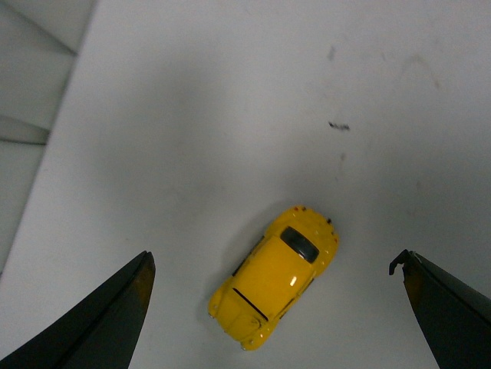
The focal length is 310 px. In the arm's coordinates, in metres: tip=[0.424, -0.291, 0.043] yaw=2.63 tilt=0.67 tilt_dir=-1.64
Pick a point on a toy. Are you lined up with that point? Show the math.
Toy: pixel (275, 277)
Spot straight below the gripper: (303, 235)
Gap right in the image: about -0.014 m
Gap up in the image: about -0.025 m
Image right, in the arm's axes = (cos(yaw), sin(yaw)) = (cos(2.63), sin(2.63)) = (-0.872, 0.490)
Image up, in the arm's axes = (-sin(yaw), cos(yaw)) = (-0.490, -0.872)
Move = gap right * image right + gap up * image up = -0.014 * (-0.872, 0.490) + (-0.025) * (-0.490, -0.872) = (0.024, 0.015) m
Target = tip + move = (0.424, -0.291) + (0.024, 0.015) = (0.448, -0.276) m
Distance to move = sqrt(0.024^2 + 0.015^2) = 0.028 m
Lined up (within 0.02 m)? 0.028 >= 0.02, so no
